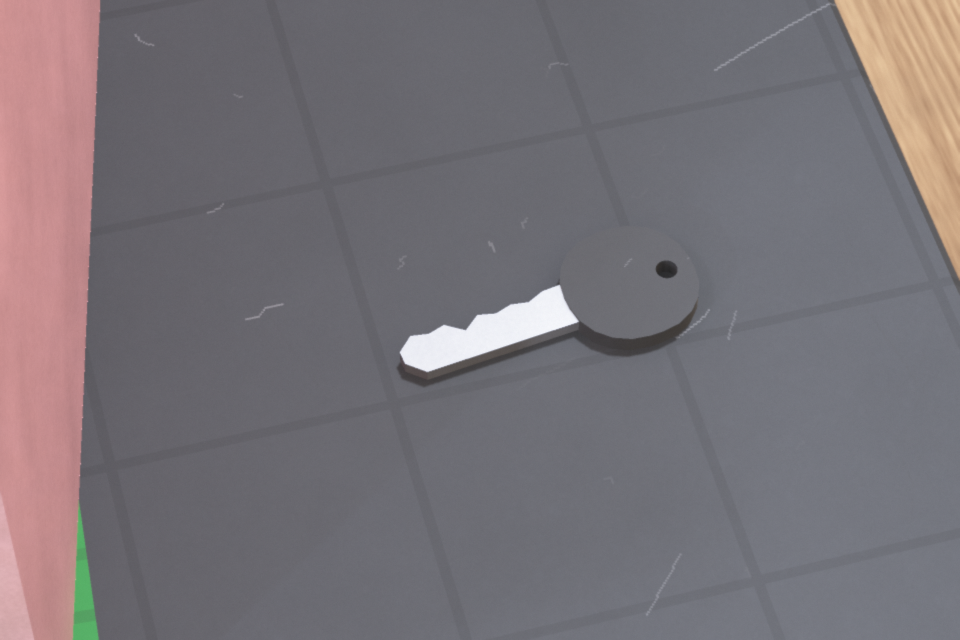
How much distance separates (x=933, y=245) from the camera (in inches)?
21.84

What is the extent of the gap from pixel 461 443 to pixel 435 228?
0.154 ft

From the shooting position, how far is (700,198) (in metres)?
0.561

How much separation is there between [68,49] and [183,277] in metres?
0.049

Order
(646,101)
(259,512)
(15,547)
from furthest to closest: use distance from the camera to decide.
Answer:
(646,101), (259,512), (15,547)

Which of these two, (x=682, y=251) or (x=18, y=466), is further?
(x=682, y=251)

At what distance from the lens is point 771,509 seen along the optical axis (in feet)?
1.712

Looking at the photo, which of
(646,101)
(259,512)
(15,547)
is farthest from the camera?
(646,101)

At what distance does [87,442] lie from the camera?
20.81 inches

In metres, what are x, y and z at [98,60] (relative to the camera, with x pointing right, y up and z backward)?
(-0.073, 0.049, -0.578)

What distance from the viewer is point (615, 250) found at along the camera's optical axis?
54.9cm

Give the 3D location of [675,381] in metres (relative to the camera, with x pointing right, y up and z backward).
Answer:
(0.035, -0.011, -0.537)

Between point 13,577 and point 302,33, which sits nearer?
point 13,577

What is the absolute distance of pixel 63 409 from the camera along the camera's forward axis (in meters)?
0.502

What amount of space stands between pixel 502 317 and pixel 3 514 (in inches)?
5.50

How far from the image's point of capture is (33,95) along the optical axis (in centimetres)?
47.1

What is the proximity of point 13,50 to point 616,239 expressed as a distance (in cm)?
14.2

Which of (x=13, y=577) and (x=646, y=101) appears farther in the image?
(x=646, y=101)

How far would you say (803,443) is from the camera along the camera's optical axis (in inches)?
20.86

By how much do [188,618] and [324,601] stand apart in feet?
0.075

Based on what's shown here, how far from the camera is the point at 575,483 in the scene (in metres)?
0.525

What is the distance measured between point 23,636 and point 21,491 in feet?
0.079

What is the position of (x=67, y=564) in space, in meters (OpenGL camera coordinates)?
(-0.068, -0.040, -0.501)
